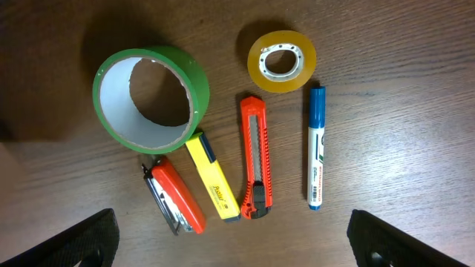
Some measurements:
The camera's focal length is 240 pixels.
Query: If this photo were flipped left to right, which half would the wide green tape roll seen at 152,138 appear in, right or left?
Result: right
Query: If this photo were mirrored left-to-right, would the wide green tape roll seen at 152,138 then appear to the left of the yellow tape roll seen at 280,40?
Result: no
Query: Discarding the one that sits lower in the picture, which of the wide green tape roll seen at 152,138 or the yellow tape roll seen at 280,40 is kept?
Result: the yellow tape roll
